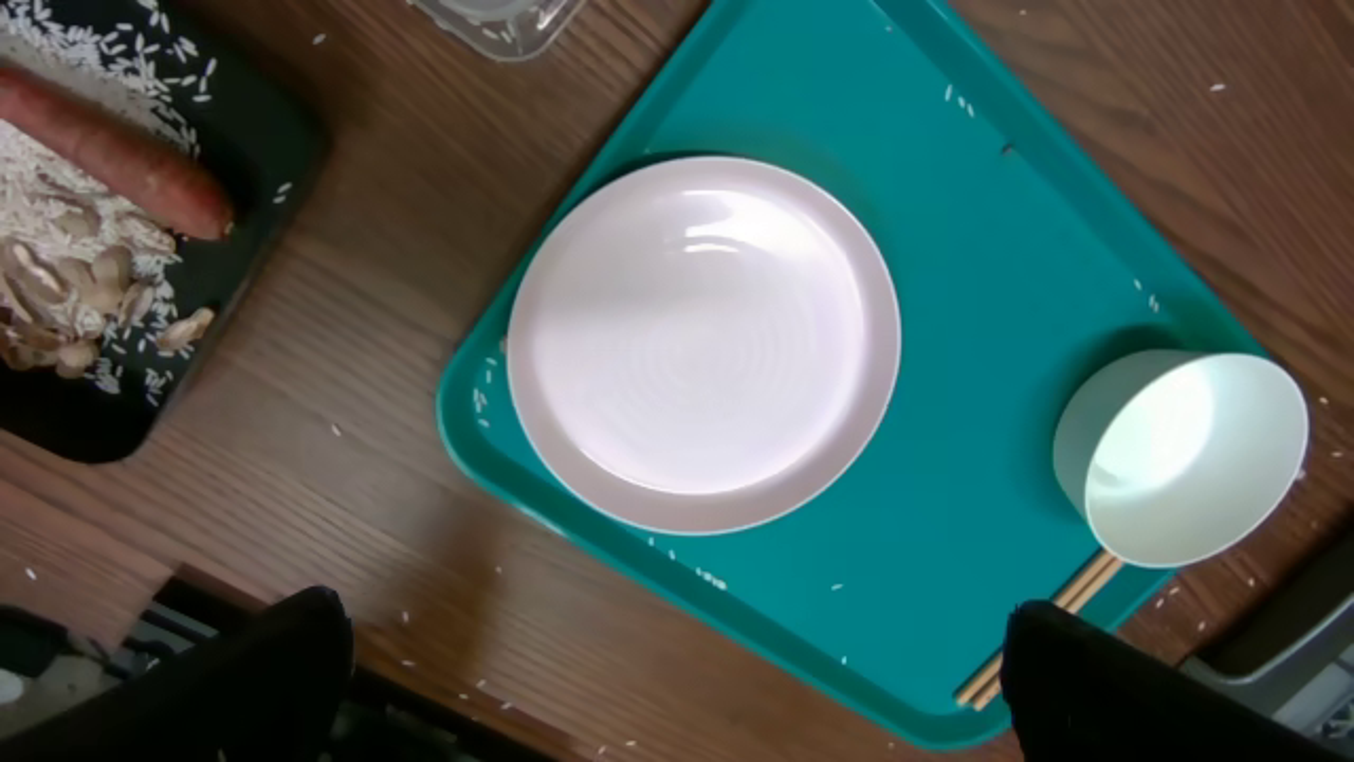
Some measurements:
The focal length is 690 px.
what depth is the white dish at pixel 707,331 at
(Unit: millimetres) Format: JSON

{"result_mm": 337}

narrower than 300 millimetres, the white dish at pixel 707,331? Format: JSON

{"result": true}

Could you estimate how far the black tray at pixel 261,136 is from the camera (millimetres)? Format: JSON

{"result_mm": 282}

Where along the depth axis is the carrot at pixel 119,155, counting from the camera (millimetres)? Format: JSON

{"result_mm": 257}

